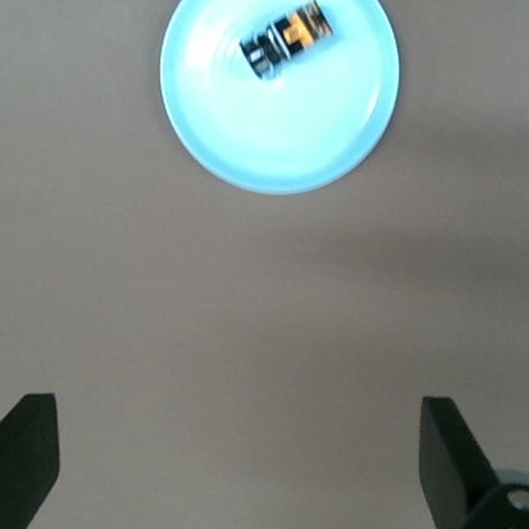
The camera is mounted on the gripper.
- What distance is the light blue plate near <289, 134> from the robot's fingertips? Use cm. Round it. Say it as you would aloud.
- Thirty-five centimetres.
